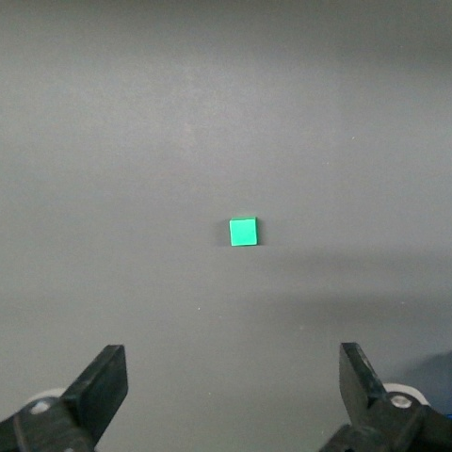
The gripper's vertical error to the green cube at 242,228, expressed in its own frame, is 3.3 cm up.
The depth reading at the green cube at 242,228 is 52.1 cm.
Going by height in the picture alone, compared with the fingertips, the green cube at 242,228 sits higher.
